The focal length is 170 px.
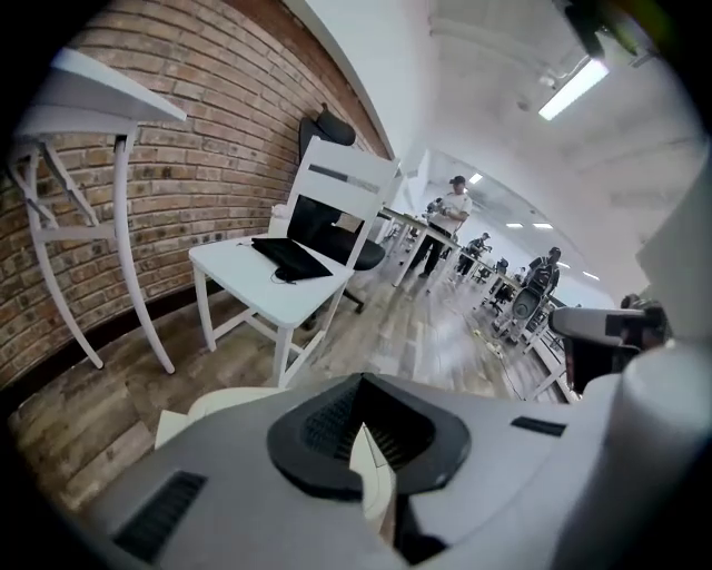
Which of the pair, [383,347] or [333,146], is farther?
[383,347]

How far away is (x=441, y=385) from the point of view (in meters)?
0.856

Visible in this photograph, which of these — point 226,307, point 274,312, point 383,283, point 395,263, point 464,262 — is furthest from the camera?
point 464,262

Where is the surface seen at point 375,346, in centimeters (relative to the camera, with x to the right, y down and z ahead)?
(10.1, 33.6, 94.8)

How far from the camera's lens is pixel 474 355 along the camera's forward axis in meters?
1.274

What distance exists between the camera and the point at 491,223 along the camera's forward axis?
4744 mm

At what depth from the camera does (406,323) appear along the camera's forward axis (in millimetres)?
1299

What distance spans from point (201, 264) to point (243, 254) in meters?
0.121

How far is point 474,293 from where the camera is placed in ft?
11.996

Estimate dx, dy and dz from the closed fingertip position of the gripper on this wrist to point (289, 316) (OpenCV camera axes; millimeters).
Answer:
(-142, 1, 204)

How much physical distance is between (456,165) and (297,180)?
5.165m

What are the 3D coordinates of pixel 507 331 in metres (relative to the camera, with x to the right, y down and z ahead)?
(2.198, 0.617, 1.947)

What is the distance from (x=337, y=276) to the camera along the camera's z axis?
540mm

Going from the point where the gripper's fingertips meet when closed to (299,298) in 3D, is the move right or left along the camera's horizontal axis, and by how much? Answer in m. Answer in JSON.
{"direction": "left", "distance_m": 0.141}

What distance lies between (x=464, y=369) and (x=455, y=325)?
65.9cm

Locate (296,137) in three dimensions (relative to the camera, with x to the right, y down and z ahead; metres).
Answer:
(-0.345, -0.850, 0.718)

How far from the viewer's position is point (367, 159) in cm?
49.7

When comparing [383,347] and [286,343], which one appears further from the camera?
[383,347]

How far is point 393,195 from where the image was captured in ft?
8.553

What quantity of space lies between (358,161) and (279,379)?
0.732 m

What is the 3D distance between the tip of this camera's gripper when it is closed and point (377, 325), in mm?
1047

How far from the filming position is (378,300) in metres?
1.443

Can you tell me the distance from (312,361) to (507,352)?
2.280 metres

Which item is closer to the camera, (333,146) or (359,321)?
(333,146)

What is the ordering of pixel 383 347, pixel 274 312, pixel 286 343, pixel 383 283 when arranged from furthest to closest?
1. pixel 383 283
2. pixel 383 347
3. pixel 286 343
4. pixel 274 312

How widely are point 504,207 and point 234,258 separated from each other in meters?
6.782

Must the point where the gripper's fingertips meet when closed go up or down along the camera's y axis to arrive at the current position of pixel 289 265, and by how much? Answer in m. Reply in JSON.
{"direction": "up", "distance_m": 0.115}
